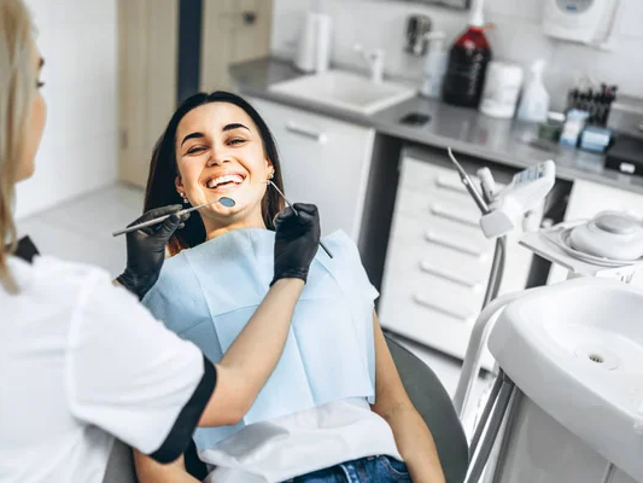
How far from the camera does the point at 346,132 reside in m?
2.45

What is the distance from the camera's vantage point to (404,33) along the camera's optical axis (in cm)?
286

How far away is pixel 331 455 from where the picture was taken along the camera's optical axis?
106cm

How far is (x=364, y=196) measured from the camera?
2531 millimetres

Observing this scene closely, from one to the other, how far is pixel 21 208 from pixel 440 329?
1.99 metres

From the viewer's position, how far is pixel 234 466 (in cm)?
103

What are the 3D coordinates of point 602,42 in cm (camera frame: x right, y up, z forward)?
(101, 71, 248)

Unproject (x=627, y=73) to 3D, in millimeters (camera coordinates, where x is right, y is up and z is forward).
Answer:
(1105, 607, 2494)

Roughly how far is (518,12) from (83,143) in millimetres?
2132

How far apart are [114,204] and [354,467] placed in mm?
2688

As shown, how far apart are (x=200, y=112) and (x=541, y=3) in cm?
183

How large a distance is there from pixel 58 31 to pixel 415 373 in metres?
2.52

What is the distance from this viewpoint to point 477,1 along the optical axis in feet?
8.33

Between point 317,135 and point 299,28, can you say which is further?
point 299,28

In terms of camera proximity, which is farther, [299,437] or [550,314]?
[550,314]

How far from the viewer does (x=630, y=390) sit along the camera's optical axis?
1.09m

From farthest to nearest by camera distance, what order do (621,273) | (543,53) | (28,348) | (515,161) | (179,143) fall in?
1. (543,53)
2. (515,161)
3. (621,273)
4. (179,143)
5. (28,348)

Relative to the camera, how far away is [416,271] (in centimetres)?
252

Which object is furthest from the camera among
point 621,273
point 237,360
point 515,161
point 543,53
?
point 543,53

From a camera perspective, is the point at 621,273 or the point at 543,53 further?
the point at 543,53

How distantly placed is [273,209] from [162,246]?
0.92ft

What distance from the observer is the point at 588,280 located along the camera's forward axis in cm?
133

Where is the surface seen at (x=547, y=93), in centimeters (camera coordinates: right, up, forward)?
(85, 56, 260)
